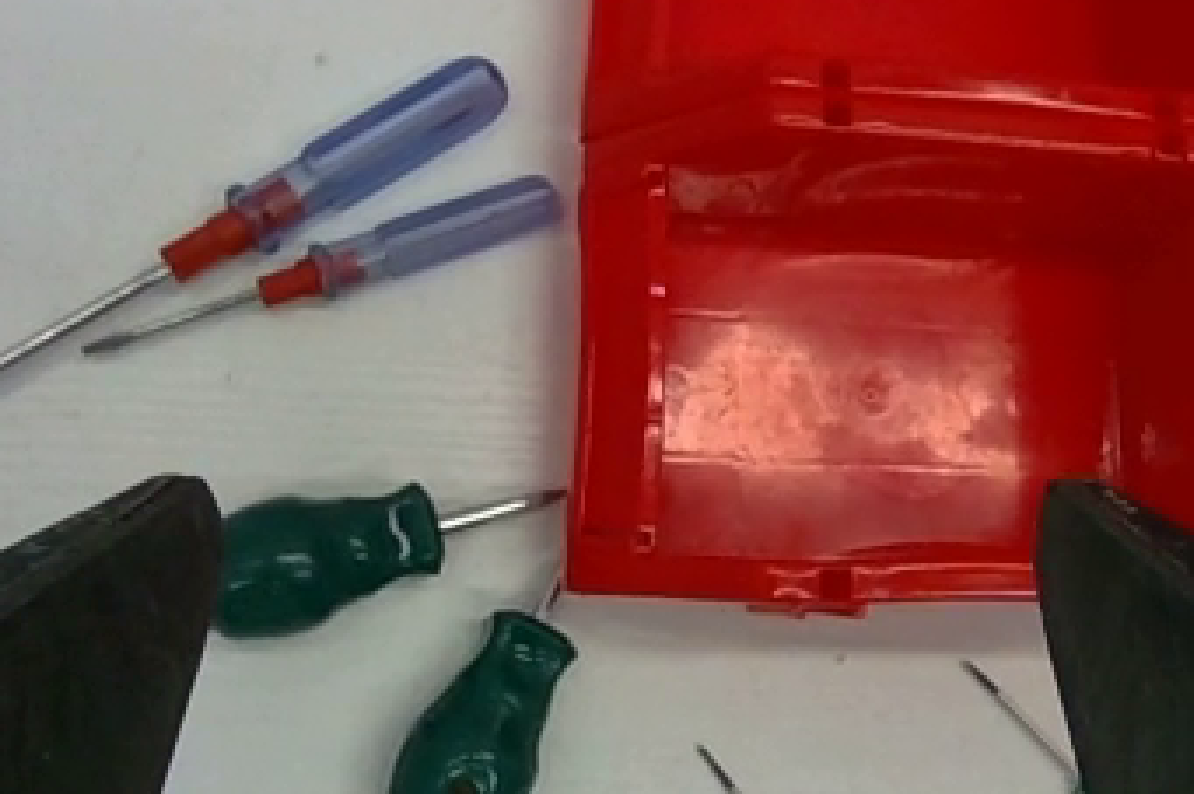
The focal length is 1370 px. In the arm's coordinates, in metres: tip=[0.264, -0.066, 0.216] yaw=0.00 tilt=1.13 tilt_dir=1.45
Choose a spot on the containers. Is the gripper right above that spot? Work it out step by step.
Containers: at (950, 407)
Where the gripper would land: (453, 610)
Offset right in the image ≈ 0.141 m
Offset up in the image ≈ 0.060 m
Image right, in the arm's axes = (cos(yaw), sin(yaw)) = (cos(0.00), sin(0.00)) = (1.000, 0.000)
Image up, in the arm's axes = (-sin(yaw), cos(yaw)) = (0.000, 1.000)
Move = offset right × image right + offset up × image up = 0.141 × (1.000, 0.000) + 0.060 × (0.000, 1.000) = (0.141, 0.060) m
Target = tip + move = (0.264, -0.066) + (0.141, 0.060) = (0.405, -0.006) m
Length of the move = √(0.141² + 0.060²) = 0.153 m
Lined up (within 0.02 m)? 0.153 ≥ 0.02, so no
